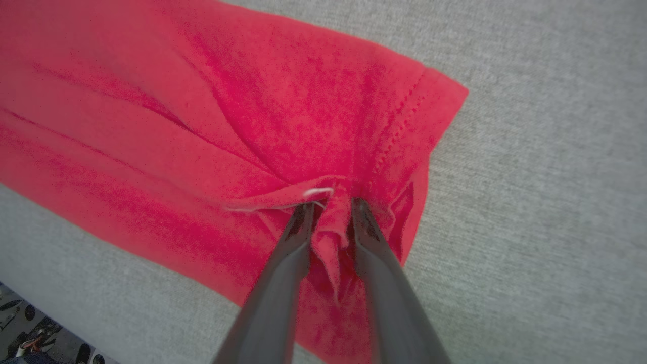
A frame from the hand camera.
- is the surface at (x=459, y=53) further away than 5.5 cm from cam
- Yes
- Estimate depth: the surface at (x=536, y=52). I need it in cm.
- The depth is 9.9 cm.
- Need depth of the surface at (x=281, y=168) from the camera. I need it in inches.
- That's 4.3 in.
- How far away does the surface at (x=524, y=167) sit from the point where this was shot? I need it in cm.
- That's 9.7 cm.
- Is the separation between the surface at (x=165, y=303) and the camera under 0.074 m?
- No
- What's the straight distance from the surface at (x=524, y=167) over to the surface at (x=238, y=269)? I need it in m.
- It comes to 0.127 m.
